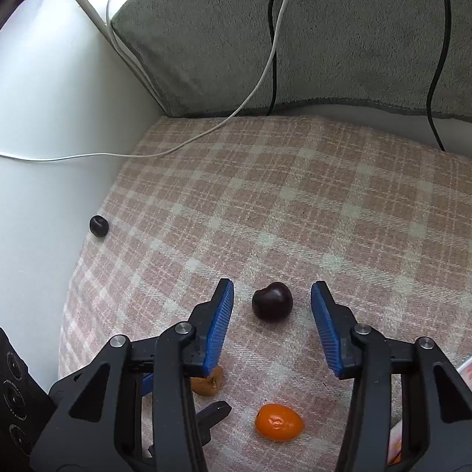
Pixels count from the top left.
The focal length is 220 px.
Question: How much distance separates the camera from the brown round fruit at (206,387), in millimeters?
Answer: Around 111 mm

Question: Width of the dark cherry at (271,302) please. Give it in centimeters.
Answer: Around 2.4 cm

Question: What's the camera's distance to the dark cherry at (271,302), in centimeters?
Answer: Around 12.1 cm

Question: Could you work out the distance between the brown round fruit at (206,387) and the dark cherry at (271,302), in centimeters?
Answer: Around 7.2 cm

